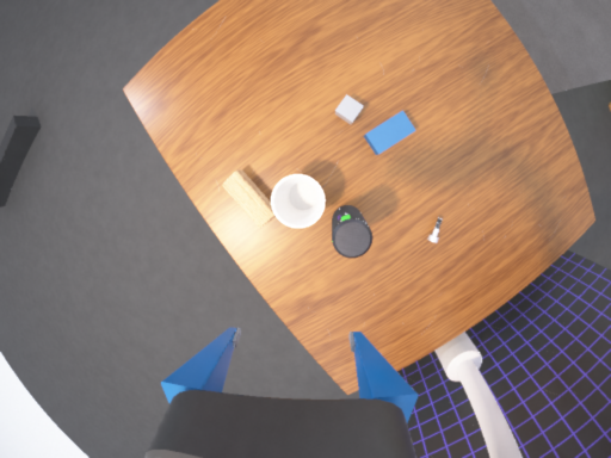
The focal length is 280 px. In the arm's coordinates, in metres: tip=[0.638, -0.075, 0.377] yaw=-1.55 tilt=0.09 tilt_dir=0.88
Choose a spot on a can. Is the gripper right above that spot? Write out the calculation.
Can: pixel (350, 231)
Going straight down, the gripper lands at: (318, 228)
Offset right in the image ≈ 0.047 m
Offset up in the image ≈ 0.027 m
Image right, in the arm's axes = (cos(yaw), sin(yaw)) = (cos(-1.55), sin(-1.55)) = (0.021, -1.000)
Image up, in the arm's axes = (-sin(yaw), cos(yaw)) = (1.000, 0.021)
Move = offset right × image right + offset up × image up = 0.047 × (0.021, -1.000) + 0.027 × (1.000, 0.021) = (0.028, -0.046) m
Target = tip + move = (0.638, -0.075) + (0.028, -0.046) = (0.666, -0.121) m
Length of the move = √(0.028² + (-0.046)²) = 0.054 m
Lined up (within 0.02 m)? 0.054 ≥ 0.02, so no
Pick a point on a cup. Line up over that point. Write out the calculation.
Cup: pixel (297, 200)
Going straight down, the gripper lands at: (318, 228)
Offset right in the image ≈ -0.036 m
Offset up in the image ≈ 0.048 m
Image right, in the arm's axes = (cos(yaw), sin(yaw)) = (cos(-1.55), sin(-1.55)) = (0.021, -1.000)
Image up, in the arm's axes = (-sin(yaw), cos(yaw)) = (1.000, 0.021)
Move = offset right × image right + offset up × image up = -0.036 × (0.021, -1.000) + 0.048 × (1.000, 0.021) = (0.047, 0.037) m
Target = tip + move = (0.638, -0.075) + (0.047, 0.037) = (0.685, -0.038) m
Length of the move = √(0.047² + 0.037²) = 0.060 m
Lined up already (within 0.02 m)? 0.060 ≥ 0.02, so no
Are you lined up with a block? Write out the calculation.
Block: pixel (250, 197)
Going straight down, the gripper lands at: (318, 228)
Offset right in the image ≈ -0.112 m
Offset up in the image ≈ 0.056 m
Image right, in the arm's axes = (cos(yaw), sin(yaw)) = (cos(-1.55), sin(-1.55)) = (0.021, -1.000)
Image up, in the arm's axes = (-sin(yaw), cos(yaw)) = (1.000, 0.021)
Move = offset right × image right + offset up × image up = -0.112 × (0.021, -1.000) + 0.056 × (1.000, 0.021) = (0.054, 0.113) m
Target = tip + move = (0.638, -0.075) + (0.054, 0.113) = (0.692, 0.038) m
Length of the move = √(0.054² + 0.113²) = 0.125 m
Lined up (within 0.02 m)? 0.125 ≥ 0.02, so no
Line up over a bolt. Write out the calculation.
Bolt: pixel (434, 233)
Going straight down, the gripper lands at: (318, 228)
Offset right in the image ≈ 0.207 m
Offset up in the image ≈ 0.002 m
Image right, in the arm's axes = (cos(yaw), sin(yaw)) = (cos(-1.55), sin(-1.55)) = (0.021, -1.000)
Image up, in the arm's axes = (-sin(yaw), cos(yaw)) = (1.000, 0.021)
Move = offset right × image right + offset up × image up = 0.207 × (0.021, -1.000) + 0.002 × (1.000, 0.021) = (0.006, -0.207) m
Target = tip + move = (0.638, -0.075) + (0.006, -0.207) = (0.644, -0.282) m
Length of the move = √(0.006² + (-0.207)²) = 0.207 m
Lined up already (within 0.02 m)? 0.207 ≥ 0.02, so no
